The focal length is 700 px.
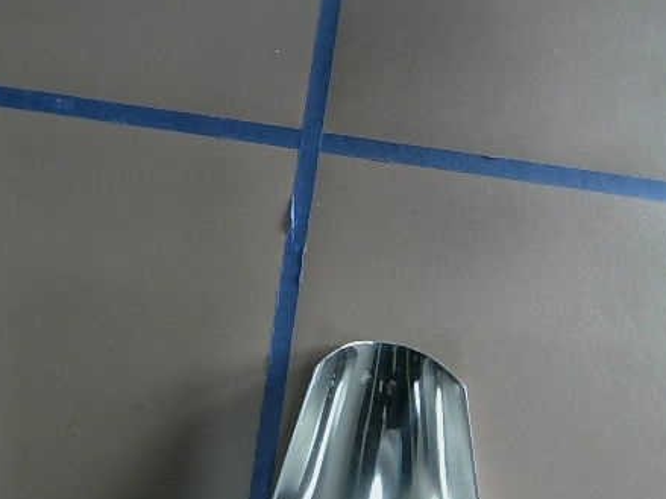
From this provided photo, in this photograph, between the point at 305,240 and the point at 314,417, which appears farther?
the point at 305,240

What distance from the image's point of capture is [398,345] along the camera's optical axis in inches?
13.21

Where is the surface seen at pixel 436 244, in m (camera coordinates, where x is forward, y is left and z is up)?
(0.345, -0.051, 0.002)

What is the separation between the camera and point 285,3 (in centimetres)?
34.4

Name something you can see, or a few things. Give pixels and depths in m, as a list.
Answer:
- metal scoop (372, 486): 0.314 m

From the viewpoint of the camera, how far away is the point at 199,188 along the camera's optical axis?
0.340 metres

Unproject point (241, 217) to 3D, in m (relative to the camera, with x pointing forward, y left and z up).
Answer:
(0.340, 0.044, 0.016)

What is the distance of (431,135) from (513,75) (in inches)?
2.03

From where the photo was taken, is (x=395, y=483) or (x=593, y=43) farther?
(x=593, y=43)

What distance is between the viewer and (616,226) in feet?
1.148

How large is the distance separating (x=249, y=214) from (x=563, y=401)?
179 mm

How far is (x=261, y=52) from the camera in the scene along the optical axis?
343 mm

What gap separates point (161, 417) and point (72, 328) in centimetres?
6.0

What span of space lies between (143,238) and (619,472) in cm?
25.8

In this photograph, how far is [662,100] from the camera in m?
0.353

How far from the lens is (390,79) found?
346 millimetres

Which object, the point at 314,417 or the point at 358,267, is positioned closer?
the point at 314,417

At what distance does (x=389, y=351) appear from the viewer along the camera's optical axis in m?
0.333
